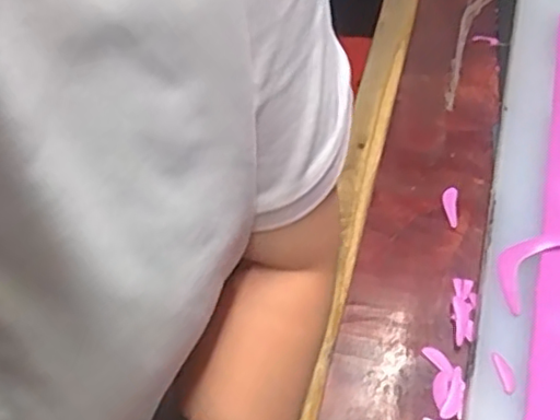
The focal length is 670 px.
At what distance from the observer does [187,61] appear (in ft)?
0.709

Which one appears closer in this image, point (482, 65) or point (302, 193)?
point (302, 193)

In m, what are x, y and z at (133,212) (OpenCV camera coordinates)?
(-0.050, 0.001, 0.230)

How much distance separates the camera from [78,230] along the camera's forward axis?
0.715 feet

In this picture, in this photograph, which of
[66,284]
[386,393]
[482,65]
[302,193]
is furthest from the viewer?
[482,65]

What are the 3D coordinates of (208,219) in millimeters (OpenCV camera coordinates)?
(-27, 3, 255)

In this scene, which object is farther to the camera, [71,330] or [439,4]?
[439,4]

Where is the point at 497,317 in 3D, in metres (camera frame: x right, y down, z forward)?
(0.144, 0.072, 0.448)

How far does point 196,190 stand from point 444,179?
353 mm

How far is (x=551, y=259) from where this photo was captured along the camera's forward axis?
1.524 feet

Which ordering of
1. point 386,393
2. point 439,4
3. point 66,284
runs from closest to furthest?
1. point 66,284
2. point 386,393
3. point 439,4

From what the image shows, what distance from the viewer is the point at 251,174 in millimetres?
261

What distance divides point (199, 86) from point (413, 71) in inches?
16.93

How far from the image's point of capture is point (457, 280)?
49.4cm

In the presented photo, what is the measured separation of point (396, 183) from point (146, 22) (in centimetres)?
37.2

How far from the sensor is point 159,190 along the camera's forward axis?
233mm

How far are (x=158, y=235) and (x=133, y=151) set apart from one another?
3.4 cm

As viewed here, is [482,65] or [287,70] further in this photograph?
[482,65]

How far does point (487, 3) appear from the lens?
0.674 m

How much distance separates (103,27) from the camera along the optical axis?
20.2cm

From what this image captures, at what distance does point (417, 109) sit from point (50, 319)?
1.451ft

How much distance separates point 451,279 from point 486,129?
155 mm

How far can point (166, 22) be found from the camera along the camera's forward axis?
0.680 feet
